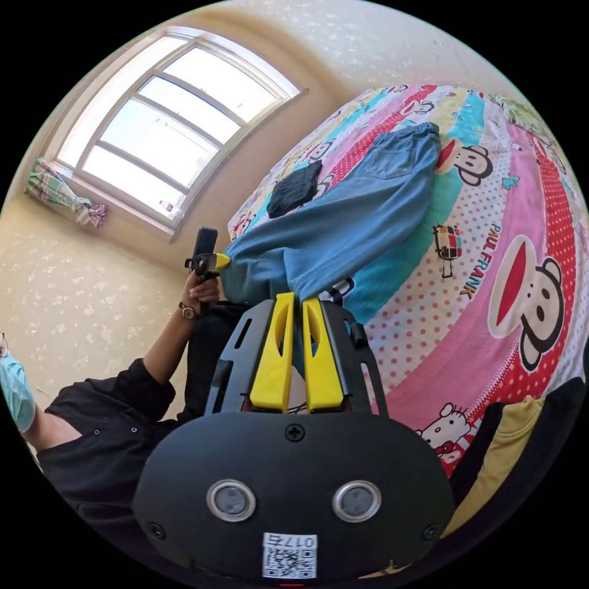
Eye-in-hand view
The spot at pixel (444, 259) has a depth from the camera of 214 millimeters.
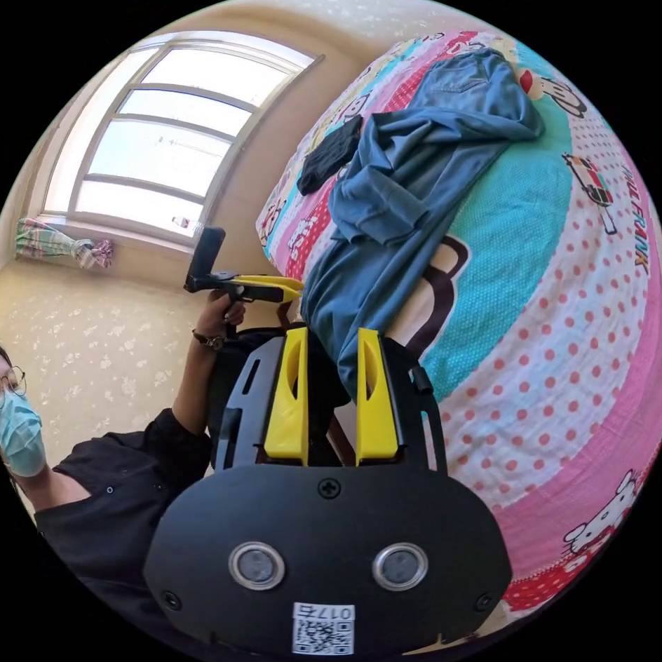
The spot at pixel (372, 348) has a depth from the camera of 101 millimeters.
